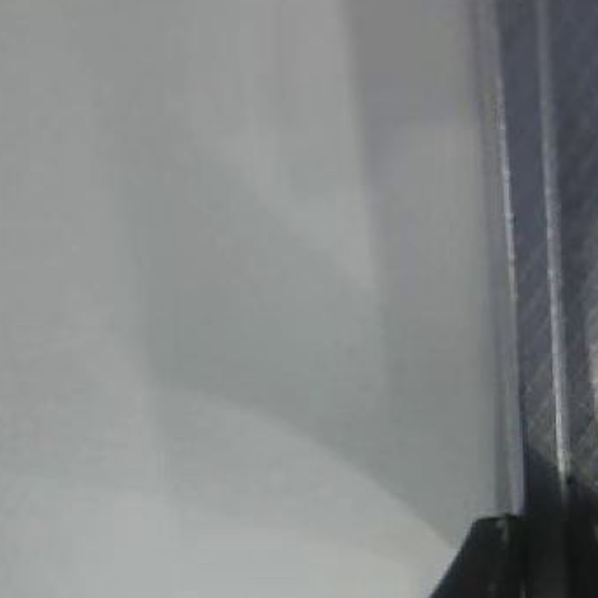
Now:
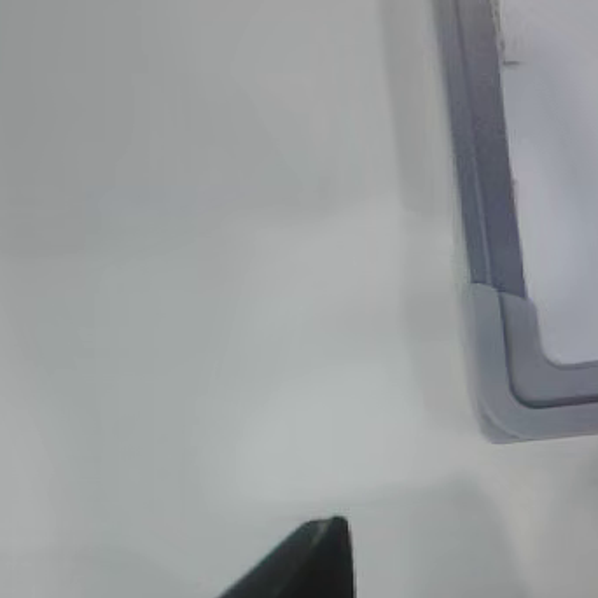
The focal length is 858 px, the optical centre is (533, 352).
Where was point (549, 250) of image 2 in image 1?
out of view
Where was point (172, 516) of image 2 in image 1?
out of view
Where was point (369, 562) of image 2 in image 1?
out of view
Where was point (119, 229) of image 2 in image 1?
out of view
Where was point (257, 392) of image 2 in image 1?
out of view
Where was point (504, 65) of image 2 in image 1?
out of view
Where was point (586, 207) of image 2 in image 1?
out of view
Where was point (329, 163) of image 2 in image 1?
out of view
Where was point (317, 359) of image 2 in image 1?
out of view
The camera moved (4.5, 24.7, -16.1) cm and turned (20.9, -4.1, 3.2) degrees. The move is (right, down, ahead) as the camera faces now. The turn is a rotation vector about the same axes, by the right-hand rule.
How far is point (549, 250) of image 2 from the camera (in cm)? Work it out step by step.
Same point in image 1: out of view, so can't triangulate
Depth by eye: about 25.7 cm
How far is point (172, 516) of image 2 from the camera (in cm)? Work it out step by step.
Same point in image 1: out of view, so can't triangulate
Depth by eye: about 24.7 cm
